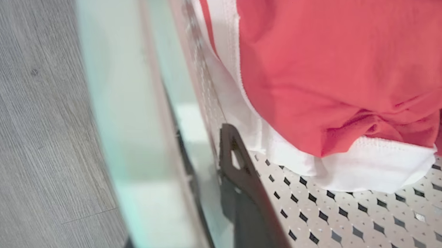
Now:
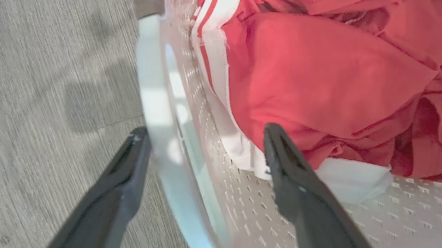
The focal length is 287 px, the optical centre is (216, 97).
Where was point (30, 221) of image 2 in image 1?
[52, 57]
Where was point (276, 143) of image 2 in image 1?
on the gripper
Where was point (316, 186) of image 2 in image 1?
on the gripper
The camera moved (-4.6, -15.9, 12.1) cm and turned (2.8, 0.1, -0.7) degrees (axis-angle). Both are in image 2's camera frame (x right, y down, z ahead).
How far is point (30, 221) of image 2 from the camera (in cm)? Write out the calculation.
Same point in image 1: (52, 57)
Lens distortion: small
Corrected for the turn = (52, 57) rotated by (-2.8, -0.1, 0.7) degrees = (53, 69)
Parallax in y = 69 - 221 = -152 px
Pixels from centre = 69 - 97 = -28 px
Depth = (focal length * move down - pixels from centre * move ahead) / parallax = (287 * (-15.9) - (-28) * 12.1) / (-152) = (-4563.3 - (-338.8)) / (-152) = -4224.5 / (-152) = 27.8 cm
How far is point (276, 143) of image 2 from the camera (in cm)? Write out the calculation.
Same point in image 1: it moves with the camera, so can't triangulate
Estimated depth ~ 9.0 cm
